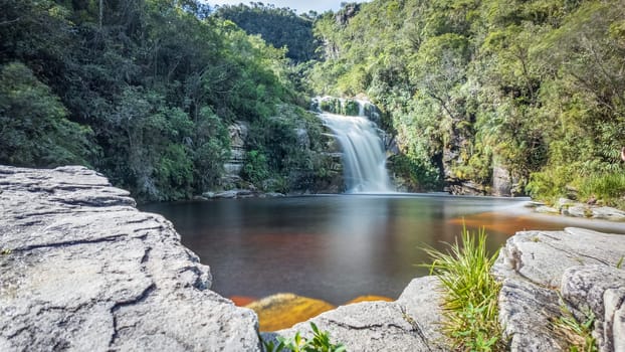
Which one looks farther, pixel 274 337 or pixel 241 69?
pixel 241 69

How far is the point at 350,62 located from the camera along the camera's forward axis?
3650 centimetres

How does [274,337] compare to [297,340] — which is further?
[274,337]

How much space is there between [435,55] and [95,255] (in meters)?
22.8

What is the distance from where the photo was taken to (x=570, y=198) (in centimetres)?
990

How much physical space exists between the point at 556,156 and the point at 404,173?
8452 millimetres

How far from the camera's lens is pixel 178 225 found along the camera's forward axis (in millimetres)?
7699

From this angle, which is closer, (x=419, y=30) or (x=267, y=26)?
(x=419, y=30)

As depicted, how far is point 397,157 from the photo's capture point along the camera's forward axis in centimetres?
1956

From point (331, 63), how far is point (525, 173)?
1231 inches

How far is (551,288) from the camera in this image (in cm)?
210

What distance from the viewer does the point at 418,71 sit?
838 inches

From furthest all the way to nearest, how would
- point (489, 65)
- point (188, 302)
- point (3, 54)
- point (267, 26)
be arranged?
point (267, 26) > point (489, 65) > point (3, 54) > point (188, 302)

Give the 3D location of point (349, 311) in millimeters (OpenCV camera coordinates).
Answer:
(270, 996, 2152)

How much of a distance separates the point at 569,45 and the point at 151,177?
57.2 ft

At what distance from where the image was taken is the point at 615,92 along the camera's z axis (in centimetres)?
970

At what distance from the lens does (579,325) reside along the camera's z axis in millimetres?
1605

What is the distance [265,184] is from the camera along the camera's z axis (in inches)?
637

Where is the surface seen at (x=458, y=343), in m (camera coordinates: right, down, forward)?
(0.89, 1.01, 1.77)

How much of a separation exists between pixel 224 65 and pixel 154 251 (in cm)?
1636

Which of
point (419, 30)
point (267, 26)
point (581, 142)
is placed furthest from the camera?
point (267, 26)

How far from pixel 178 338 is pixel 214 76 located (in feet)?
53.8

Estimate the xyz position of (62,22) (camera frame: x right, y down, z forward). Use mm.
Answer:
(-8110, -4977, 9484)
